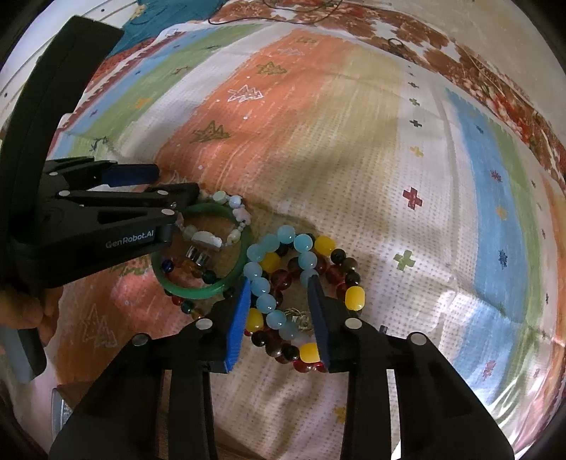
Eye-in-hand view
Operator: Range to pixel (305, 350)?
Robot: 10.5 cm
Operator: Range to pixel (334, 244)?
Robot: 13.6 cm
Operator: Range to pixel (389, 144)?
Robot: 17.4 cm
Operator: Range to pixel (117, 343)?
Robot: 11.1 cm
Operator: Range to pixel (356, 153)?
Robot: 16.9 cm
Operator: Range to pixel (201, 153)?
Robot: 17.0 cm
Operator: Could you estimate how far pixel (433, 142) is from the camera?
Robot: 18.1 cm
